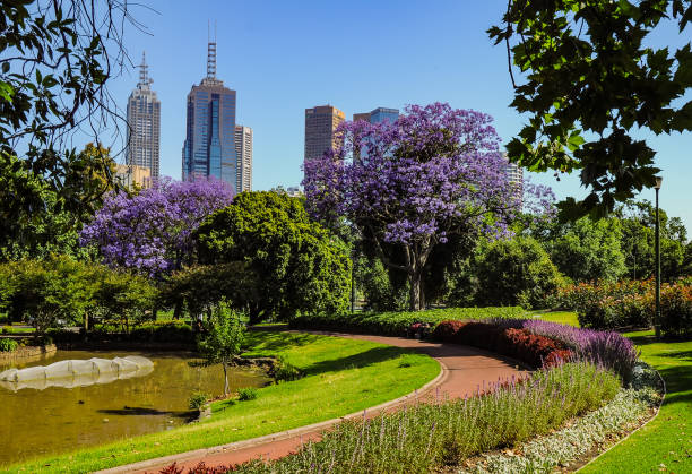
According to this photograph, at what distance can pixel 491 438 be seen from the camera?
8266 mm

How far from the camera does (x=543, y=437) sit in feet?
29.1

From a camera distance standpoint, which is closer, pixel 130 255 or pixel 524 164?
pixel 524 164

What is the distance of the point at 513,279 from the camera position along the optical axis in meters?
45.8

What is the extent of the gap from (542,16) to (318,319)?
31911mm

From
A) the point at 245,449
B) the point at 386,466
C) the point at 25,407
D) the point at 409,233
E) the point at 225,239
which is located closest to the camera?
the point at 386,466

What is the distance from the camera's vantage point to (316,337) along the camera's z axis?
30766 mm

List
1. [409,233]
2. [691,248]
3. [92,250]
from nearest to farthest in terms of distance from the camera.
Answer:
[409,233], [92,250], [691,248]

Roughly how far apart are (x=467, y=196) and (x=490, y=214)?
1.91m

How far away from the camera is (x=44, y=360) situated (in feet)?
89.9

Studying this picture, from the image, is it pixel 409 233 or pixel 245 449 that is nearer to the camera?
pixel 245 449

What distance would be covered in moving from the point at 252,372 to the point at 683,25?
24318mm

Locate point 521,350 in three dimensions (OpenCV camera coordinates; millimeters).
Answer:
(6100, 3923, 18047)

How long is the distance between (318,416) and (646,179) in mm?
10255

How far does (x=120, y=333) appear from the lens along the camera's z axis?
34.5 m

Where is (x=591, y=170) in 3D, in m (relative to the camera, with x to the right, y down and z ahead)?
(1.50, -0.41, 3.17)

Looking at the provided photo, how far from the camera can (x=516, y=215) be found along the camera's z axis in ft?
102

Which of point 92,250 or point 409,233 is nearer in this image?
point 409,233

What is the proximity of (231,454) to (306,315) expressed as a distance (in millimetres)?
27875

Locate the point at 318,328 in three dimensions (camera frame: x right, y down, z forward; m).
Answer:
(-1.85, 6.12, 34.75)

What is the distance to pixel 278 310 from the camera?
36625mm

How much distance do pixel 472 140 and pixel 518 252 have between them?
18462 millimetres

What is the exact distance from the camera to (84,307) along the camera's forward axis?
101ft
